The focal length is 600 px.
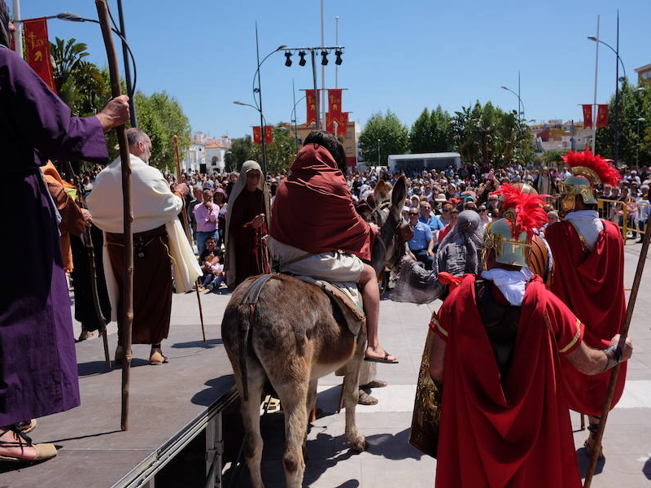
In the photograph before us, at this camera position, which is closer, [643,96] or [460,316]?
[460,316]

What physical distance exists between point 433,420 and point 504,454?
1.88 ft

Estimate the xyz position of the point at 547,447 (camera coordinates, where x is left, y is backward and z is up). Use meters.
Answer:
(-1.12, -3.03, -1.03)

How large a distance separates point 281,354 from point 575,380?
94.6 inches

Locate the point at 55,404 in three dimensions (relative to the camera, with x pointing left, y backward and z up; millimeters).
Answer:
(1283, -2866, -765)

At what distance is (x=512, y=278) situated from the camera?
122 inches

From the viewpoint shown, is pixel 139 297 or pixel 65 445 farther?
pixel 139 297

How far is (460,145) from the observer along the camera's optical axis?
64234mm

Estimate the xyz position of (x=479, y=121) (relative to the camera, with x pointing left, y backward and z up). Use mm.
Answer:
(-15853, -61696, 12591)

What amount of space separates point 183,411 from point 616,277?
355cm

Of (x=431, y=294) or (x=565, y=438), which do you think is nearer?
(x=565, y=438)

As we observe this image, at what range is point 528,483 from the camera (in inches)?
119

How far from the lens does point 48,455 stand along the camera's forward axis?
3.06 metres

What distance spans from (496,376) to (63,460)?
2244 millimetres

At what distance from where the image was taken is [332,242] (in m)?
4.63

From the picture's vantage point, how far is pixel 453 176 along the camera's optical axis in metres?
41.1

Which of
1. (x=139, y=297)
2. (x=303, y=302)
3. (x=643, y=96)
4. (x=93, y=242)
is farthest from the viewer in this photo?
(x=643, y=96)

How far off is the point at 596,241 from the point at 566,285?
432 mm

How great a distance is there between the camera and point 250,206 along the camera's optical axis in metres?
6.49

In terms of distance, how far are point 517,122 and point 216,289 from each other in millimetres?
53063

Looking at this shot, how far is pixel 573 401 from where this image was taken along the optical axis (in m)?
4.72

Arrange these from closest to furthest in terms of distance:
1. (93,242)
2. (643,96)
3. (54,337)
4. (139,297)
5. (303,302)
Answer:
1. (54,337)
2. (303,302)
3. (139,297)
4. (93,242)
5. (643,96)

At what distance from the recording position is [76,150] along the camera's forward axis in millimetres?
2699
